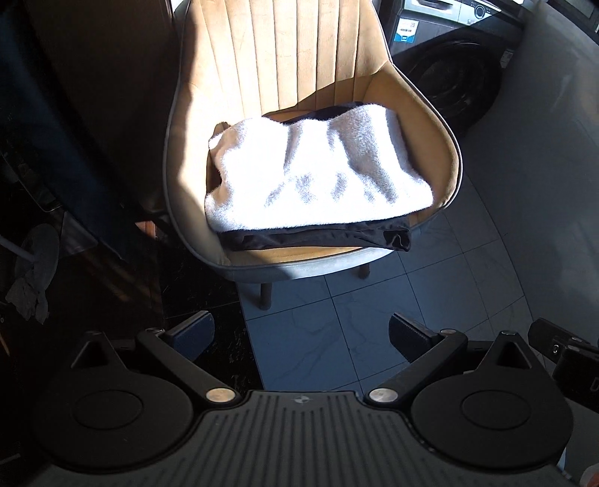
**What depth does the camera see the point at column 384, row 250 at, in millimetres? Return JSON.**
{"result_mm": 474}

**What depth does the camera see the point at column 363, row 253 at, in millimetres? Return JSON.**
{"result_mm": 463}

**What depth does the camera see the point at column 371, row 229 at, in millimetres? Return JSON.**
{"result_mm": 457}

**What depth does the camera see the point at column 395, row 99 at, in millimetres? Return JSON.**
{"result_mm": 458}

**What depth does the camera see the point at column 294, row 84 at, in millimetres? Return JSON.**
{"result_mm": 526}

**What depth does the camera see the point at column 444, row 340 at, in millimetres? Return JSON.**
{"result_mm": 85}

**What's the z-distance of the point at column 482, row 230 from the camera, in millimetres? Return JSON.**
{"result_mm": 912}

